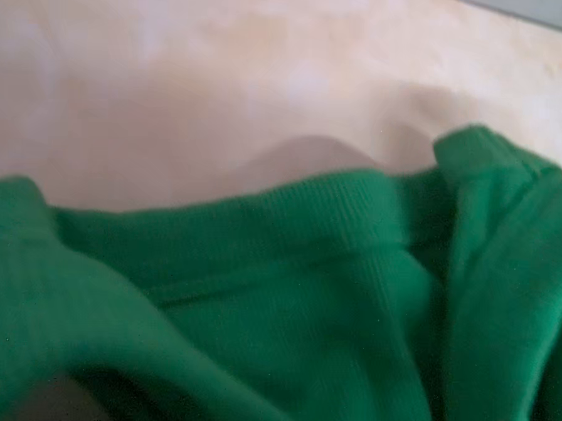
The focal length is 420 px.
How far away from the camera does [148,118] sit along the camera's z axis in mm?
120

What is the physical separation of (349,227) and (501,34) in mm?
134

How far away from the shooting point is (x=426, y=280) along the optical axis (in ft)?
0.392

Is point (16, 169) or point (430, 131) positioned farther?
point (430, 131)

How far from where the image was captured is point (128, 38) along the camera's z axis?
0.123m

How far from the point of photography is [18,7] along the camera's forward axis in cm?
11.5

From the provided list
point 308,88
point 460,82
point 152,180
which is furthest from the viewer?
point 460,82

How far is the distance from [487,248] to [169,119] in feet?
0.314

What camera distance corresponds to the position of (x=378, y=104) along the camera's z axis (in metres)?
0.150

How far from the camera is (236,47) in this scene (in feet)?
0.442

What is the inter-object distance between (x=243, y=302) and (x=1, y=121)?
0.071m

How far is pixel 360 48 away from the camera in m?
0.153

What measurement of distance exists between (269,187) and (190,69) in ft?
0.131

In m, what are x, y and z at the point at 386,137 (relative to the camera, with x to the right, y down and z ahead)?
(0.038, -0.024, 0.148)

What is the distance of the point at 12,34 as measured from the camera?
113 mm

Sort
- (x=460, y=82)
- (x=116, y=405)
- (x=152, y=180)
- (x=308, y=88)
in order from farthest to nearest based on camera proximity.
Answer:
(x=460, y=82) > (x=308, y=88) > (x=152, y=180) > (x=116, y=405)

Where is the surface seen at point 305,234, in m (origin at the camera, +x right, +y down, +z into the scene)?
(0.007, 0.006, 0.113)

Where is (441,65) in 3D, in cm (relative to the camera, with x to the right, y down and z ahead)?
(6.6, -5.5, 16.6)

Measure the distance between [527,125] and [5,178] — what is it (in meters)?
0.189

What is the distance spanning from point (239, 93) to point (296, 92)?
0.019m

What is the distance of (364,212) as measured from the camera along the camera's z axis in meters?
0.114

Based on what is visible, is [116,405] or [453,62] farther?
[453,62]

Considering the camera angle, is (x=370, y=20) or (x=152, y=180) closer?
(x=152, y=180)
